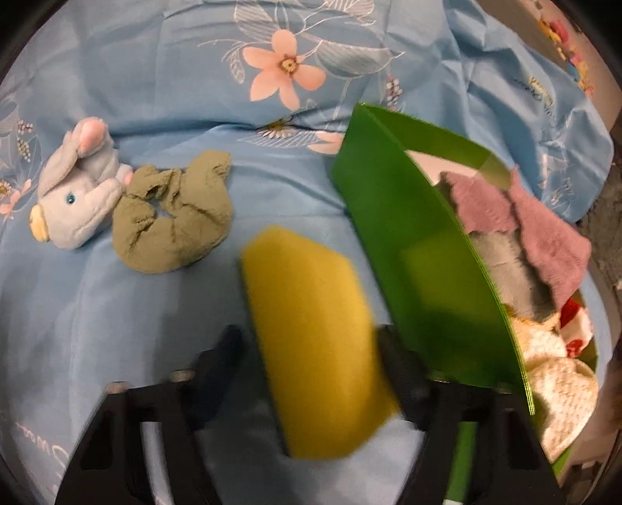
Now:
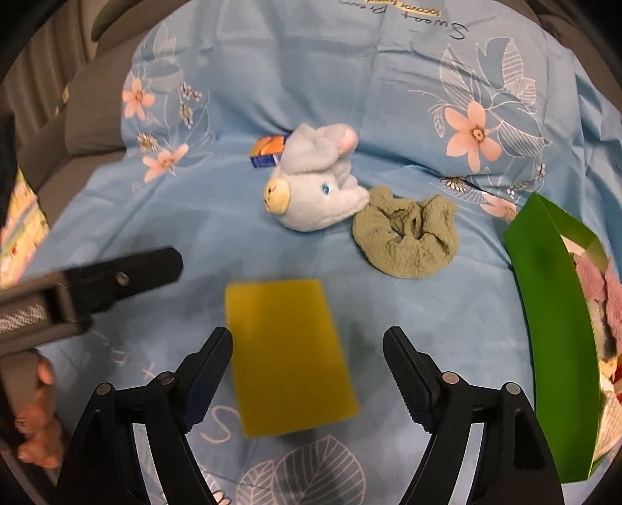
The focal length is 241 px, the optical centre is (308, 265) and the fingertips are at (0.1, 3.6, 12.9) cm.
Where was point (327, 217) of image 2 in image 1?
[78, 228]
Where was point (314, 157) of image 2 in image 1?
[55, 169]
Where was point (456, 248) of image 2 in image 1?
[229, 212]
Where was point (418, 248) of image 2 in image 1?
[169, 229]
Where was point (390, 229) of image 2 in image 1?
[147, 216]
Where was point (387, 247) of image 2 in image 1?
[128, 243]
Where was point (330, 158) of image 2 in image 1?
[65, 165]
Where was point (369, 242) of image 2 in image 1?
[119, 242]
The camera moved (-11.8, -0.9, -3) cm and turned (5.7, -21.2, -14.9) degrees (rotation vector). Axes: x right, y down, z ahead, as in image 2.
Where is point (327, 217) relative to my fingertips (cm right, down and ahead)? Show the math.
Match in image 1: (78, 228)
Lens distortion: too large to triangulate
Estimated depth ~ 19.4 cm
Right of the camera = (x - centre x) * depth / focal length = (327 - 308) * 19.4 / 241 = 1.5 cm
Down from the camera = (y - centre y) * depth / focal length = (217 - 265) * 19.4 / 241 = -3.9 cm
Offset = (right, down, depth) - fingertips = (1.5, -3.9, 19.4) - (0.1, 3.6, 12.9) = (1.4, -7.5, 6.5) cm
Between the fingers? no
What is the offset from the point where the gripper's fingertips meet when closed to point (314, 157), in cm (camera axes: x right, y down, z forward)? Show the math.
Match in image 1: (55, 169)
Lens distortion: too large to triangulate
Estimated depth ~ 17.6 cm
Right of the camera ~ 0.4 cm
Down from the camera ~ -8.6 cm
Offset = (right, down, depth) - fingertips = (0.4, -8.6, 17.6) - (0.1, 3.6, 12.9) = (0.3, -12.2, 4.7) cm
Between the fingers? no
